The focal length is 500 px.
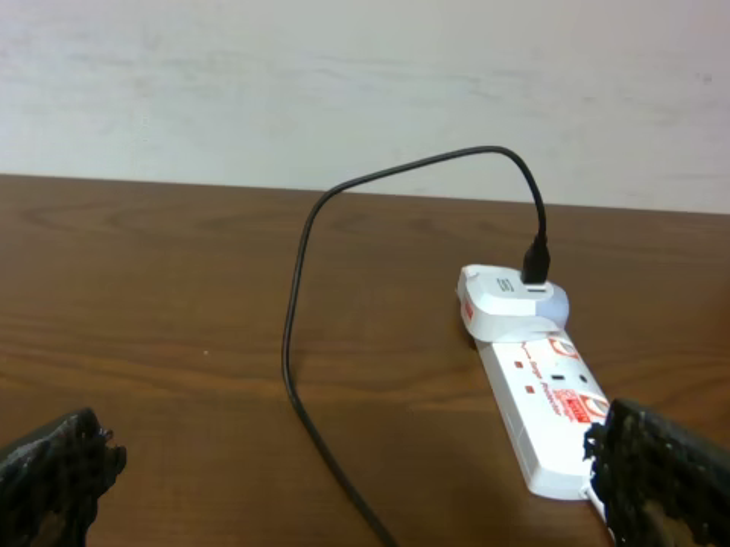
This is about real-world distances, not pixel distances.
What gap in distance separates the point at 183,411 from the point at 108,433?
0.140 ft

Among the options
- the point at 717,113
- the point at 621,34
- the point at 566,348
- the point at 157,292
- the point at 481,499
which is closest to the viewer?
the point at 481,499

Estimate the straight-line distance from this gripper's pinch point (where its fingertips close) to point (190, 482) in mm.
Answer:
201

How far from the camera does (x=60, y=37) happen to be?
1.672 ft

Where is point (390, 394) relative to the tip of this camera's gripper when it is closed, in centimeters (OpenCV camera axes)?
(2.1, 4.5, 23.1)

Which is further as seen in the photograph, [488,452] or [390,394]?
[390,394]

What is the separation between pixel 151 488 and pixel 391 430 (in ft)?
0.45

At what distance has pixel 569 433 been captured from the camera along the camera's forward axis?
28.0cm

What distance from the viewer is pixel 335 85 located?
550mm

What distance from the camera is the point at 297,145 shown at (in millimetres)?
581

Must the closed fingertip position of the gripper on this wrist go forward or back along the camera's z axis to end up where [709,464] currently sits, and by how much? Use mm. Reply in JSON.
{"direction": "back", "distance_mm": 23}

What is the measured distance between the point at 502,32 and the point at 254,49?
0.874 feet

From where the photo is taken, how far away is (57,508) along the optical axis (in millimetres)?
76

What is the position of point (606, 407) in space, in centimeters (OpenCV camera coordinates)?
(14.4, 8.0, 30.1)

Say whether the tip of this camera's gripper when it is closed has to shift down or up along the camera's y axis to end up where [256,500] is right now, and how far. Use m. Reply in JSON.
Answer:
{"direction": "down", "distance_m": 0.084}

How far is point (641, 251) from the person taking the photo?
1.736ft

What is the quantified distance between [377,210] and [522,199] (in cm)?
19.4

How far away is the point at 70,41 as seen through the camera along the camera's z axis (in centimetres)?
51.3

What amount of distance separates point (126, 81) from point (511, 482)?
21.40 inches

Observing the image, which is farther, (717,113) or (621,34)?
(717,113)

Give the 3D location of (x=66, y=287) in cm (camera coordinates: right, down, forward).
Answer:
(-24.8, 1.2, 39.6)

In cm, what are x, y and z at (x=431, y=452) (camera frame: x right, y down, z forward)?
(3.8, 10.4, 28.9)

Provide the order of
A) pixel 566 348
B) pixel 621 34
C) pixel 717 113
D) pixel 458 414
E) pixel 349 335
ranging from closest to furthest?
pixel 458 414 < pixel 566 348 < pixel 349 335 < pixel 621 34 < pixel 717 113

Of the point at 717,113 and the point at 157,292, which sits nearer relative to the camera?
the point at 157,292

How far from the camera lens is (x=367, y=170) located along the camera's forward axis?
1.973 feet

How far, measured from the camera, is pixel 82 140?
565 millimetres

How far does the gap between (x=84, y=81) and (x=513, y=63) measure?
1.560ft
